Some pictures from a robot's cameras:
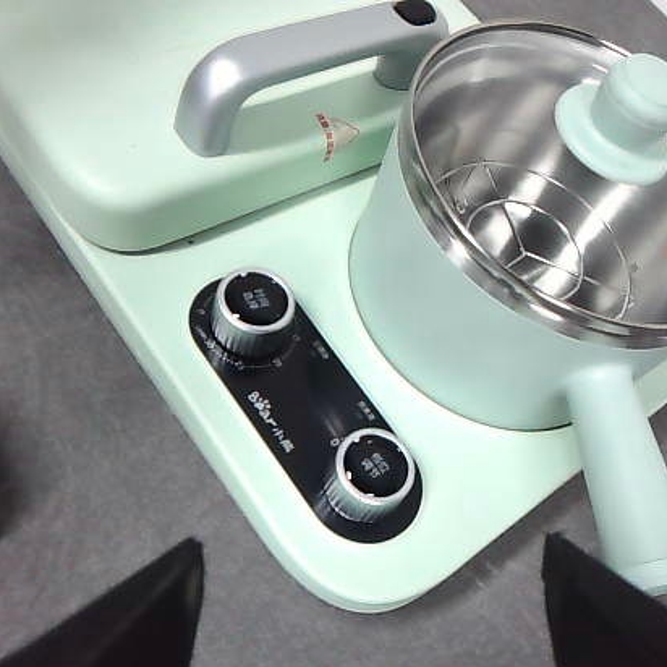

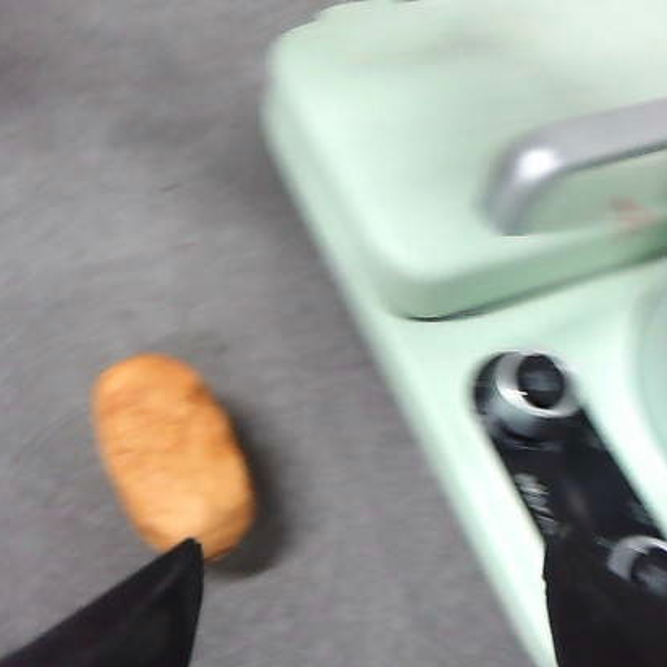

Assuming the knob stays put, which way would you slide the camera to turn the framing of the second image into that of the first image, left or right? Right.
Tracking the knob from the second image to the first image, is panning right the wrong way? Yes.
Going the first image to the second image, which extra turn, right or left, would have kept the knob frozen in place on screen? Right.
